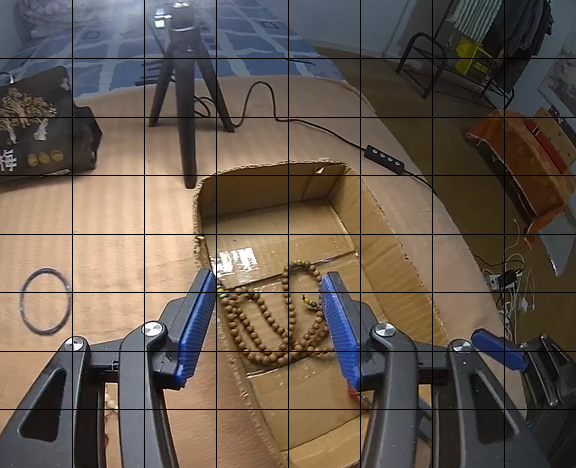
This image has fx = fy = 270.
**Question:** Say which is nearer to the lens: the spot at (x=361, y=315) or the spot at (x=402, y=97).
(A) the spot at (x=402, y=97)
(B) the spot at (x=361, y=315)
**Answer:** B

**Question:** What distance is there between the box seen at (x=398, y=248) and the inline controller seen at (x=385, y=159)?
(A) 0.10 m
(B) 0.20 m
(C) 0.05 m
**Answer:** B

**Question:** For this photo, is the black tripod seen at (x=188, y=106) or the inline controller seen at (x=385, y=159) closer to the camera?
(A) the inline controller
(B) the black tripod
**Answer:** B

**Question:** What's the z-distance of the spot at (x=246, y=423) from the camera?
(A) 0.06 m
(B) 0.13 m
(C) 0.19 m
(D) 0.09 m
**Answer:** C

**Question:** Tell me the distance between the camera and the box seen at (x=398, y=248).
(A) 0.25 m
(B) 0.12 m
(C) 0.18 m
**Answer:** A

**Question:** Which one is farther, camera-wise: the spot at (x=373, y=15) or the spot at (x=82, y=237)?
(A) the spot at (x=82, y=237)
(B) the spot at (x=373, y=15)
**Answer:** B

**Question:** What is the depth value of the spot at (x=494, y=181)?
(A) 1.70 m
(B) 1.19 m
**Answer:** B

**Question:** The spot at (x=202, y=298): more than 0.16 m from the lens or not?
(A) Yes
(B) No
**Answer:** B

